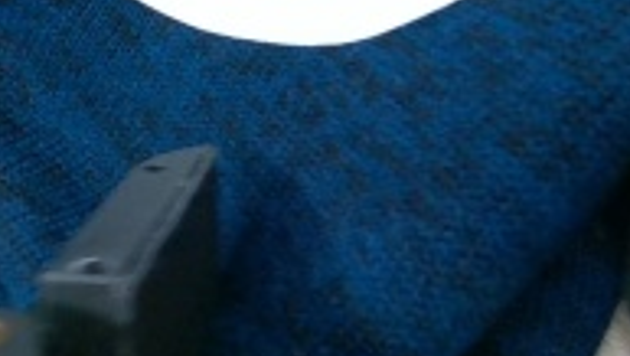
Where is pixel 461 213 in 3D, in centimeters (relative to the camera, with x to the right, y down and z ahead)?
(1.5, 0.4, 7.3)

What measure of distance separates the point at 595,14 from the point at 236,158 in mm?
48

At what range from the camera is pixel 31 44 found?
111 mm

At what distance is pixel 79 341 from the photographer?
65 millimetres

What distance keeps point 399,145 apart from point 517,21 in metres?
0.025

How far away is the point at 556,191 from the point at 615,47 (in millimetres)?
19

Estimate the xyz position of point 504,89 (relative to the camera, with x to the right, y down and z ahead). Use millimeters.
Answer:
(23, -11, 85)

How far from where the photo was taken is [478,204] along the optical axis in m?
0.075

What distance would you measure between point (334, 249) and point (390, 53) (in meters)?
0.033

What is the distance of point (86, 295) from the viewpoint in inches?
2.52

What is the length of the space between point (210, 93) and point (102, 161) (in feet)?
0.058

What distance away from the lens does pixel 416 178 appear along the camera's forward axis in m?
0.074

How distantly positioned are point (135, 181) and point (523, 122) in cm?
4.6

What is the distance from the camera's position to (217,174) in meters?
0.092

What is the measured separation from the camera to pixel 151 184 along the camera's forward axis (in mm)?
81

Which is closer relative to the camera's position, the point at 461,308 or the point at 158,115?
the point at 461,308

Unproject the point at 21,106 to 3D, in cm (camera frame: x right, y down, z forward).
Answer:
(-4.2, -1.1, 10.5)

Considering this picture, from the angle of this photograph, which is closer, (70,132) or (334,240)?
(334,240)

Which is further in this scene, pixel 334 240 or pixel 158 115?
pixel 158 115

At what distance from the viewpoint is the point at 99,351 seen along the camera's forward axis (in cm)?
6.5

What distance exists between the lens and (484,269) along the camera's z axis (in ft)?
0.231
